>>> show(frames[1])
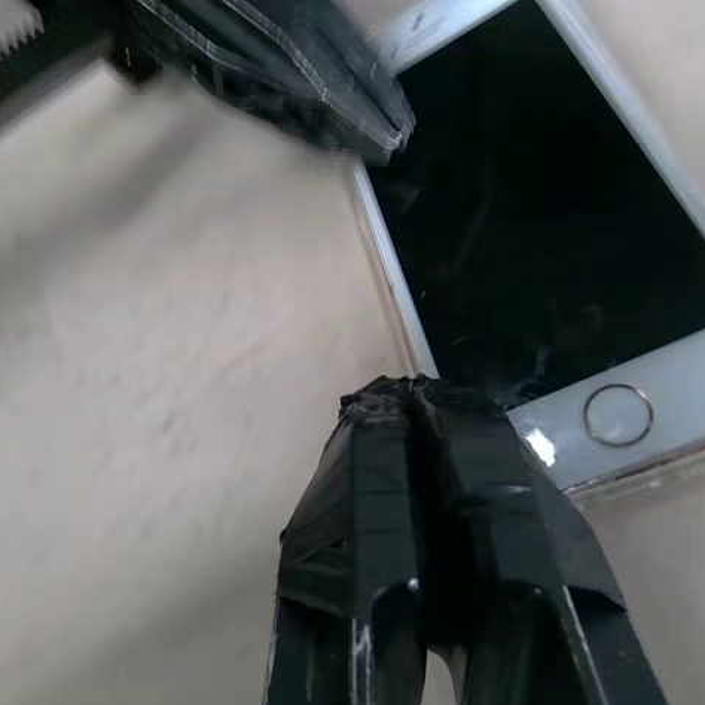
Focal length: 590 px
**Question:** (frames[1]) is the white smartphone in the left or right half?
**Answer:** right

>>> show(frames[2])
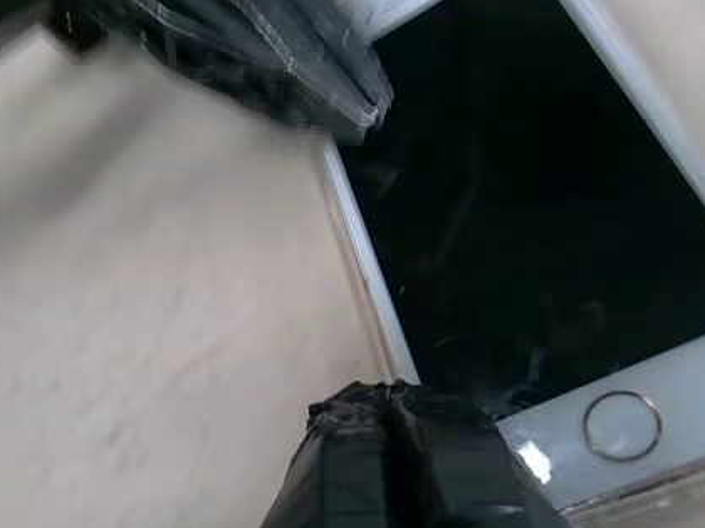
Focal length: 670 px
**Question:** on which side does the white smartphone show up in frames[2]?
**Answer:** right

